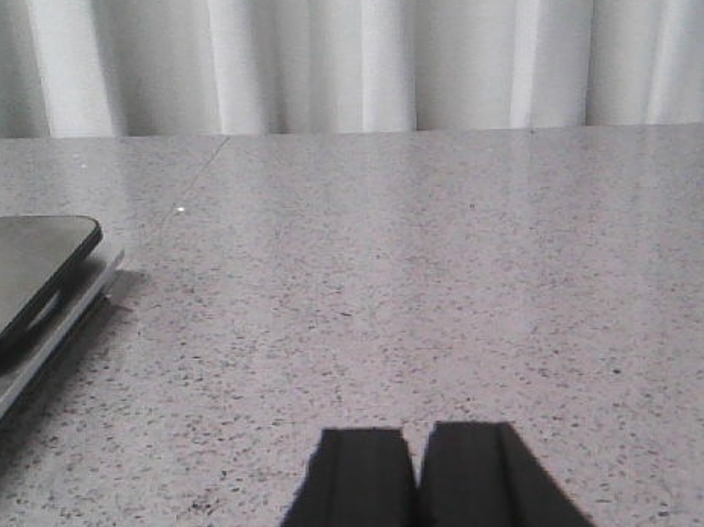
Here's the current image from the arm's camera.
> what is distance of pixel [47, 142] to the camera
The depth is 27.4 in.
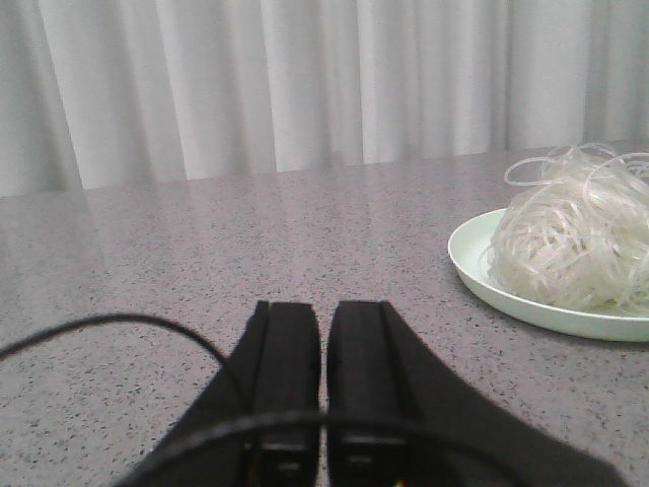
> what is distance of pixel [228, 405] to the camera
The depth is 3.0 in.
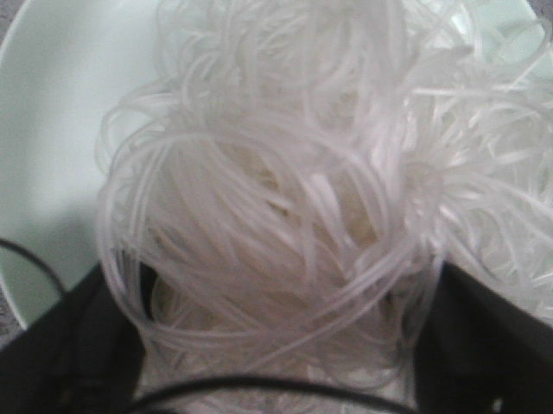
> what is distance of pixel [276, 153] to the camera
The depth is 4.0 in.
